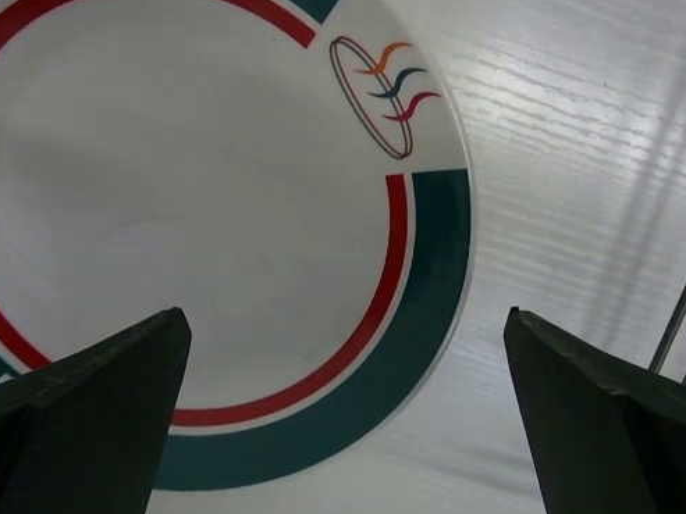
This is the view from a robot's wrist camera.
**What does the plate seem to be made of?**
Glazed ceramic or similar

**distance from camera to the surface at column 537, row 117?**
I'd estimate 6.8 in.

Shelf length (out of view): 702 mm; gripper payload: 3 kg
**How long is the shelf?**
The shelf is 702 mm long.

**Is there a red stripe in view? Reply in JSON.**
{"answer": "yes"}

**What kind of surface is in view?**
A pale, glossy wood-grain surface

